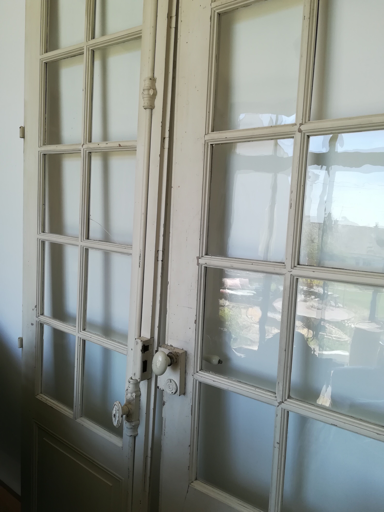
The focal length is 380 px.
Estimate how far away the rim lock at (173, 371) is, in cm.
99.0
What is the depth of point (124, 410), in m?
1.07
